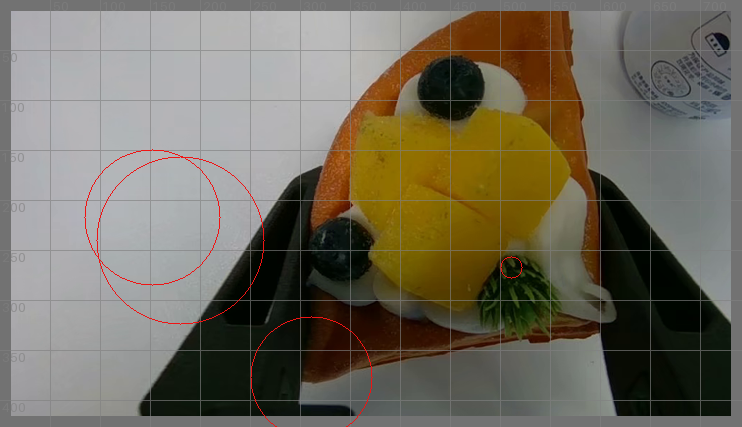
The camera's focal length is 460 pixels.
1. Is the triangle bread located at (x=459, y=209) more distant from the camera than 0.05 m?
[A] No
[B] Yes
B
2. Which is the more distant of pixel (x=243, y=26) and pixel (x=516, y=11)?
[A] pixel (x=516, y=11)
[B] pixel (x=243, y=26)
B
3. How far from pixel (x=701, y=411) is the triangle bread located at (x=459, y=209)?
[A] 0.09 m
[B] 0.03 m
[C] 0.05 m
C
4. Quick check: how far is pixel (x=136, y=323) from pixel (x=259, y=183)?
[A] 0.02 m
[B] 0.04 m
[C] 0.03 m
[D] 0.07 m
D
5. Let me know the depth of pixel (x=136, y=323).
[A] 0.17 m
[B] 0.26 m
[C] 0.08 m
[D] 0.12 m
A
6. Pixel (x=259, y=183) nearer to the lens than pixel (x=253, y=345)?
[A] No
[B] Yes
A
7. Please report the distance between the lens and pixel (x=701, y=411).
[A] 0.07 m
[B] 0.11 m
A
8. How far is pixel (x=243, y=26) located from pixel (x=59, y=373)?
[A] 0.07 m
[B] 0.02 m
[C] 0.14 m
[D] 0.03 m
C
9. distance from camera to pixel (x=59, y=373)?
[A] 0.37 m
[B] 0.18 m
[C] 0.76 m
B
